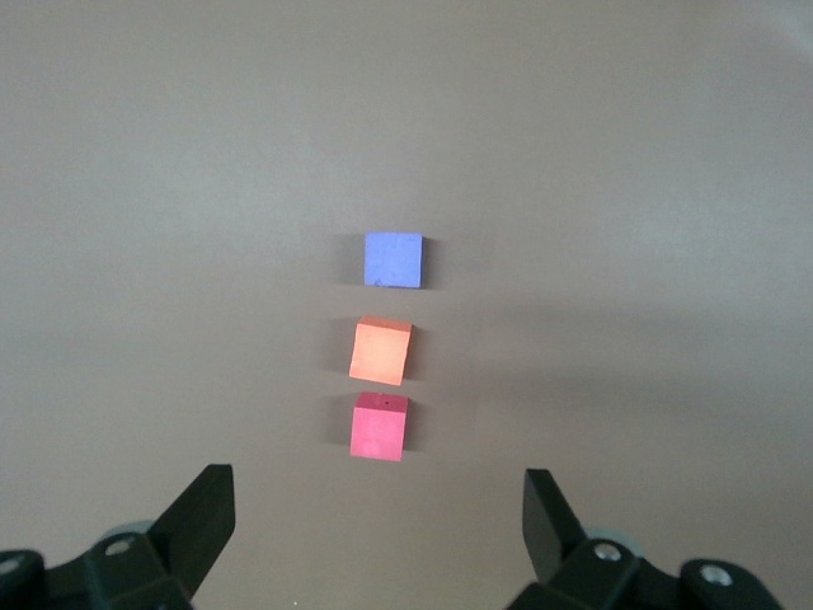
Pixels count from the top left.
How far back from the lens is the blue-purple cube near (394, 261)?
21.4 inches
I need the width of the pinkish-red cube near (379, 425).
2.4 inches
What is the depth value of the orange block near (381, 348)?
22.0 inches
